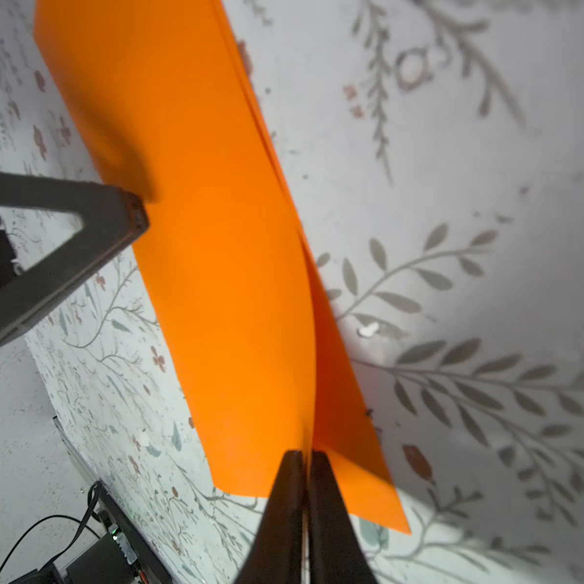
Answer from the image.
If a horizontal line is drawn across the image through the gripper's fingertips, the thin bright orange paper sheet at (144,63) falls above it.
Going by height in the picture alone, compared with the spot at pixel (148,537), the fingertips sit higher.
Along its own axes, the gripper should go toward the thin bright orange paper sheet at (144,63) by 4.8 cm left and 9.9 cm up.
